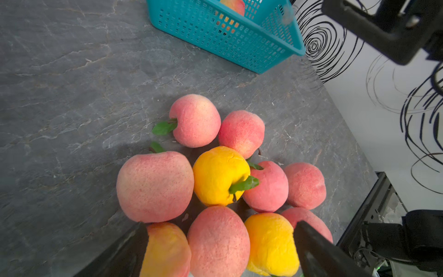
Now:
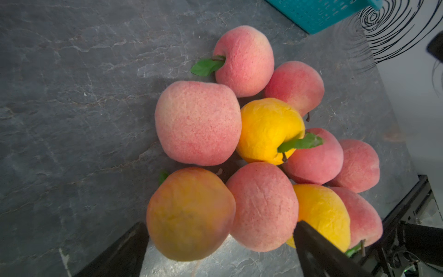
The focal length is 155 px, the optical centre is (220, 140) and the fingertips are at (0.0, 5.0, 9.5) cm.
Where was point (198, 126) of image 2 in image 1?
[149, 195]
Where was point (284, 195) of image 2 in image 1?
[231, 235]
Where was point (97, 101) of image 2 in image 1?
[66, 180]
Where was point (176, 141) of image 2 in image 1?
[133, 210]
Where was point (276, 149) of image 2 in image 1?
[227, 191]
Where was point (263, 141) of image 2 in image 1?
[212, 189]
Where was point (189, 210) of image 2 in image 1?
[147, 270]
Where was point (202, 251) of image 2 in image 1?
out of view
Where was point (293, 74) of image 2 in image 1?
[235, 124]
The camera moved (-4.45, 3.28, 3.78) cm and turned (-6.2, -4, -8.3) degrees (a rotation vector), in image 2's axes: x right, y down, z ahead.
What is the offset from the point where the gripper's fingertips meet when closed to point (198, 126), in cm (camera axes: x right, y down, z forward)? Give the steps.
In image 1: (149, 195)
Lens distortion: small, but non-square pixels can throw off triangulation
Estimated depth ~ 11.7 cm
Right of the camera = (x - centre x) * depth / focal length = (198 - 220) * 11.7 / 155 = -1.7 cm
Down from the camera = (y - centre y) * depth / focal length = (126 - 140) * 11.7 / 155 = -1.1 cm
Offset = (right, down, depth) - fingertips = (-1.7, -1.1, 11.7) - (0.0, 5.0, 9.5) = (-1.7, -6.1, 2.2) cm
Between the fingers? no
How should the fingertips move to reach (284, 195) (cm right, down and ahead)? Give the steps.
In image 1: (231, 235)
Lens distortion: small
Without the rotation = (231, 235) rotated by (6.2, 4, 8.3) degrees = (229, 215)
Disparity in x = 229 - 284 = -55 px
Pixels from centre = 229 - 220 = 9 px
Depth = (focal length * move right - pixels from centre * move ahead) / disparity = (155 * (-4.45) - 9 * 3.78) / (-55) = (-689.75 - 34.02) / (-55) = -723.77 / (-55) = 13.2 cm
Right of the camera ~ 5.5 cm
Down from the camera ~ 4.4 cm
Offset = (right, down, depth) - fingertips = (5.5, 4.4, 13.2) - (0.0, 5.0, 9.5) = (5.5, -0.6, 3.7) cm
Between the fingers? no
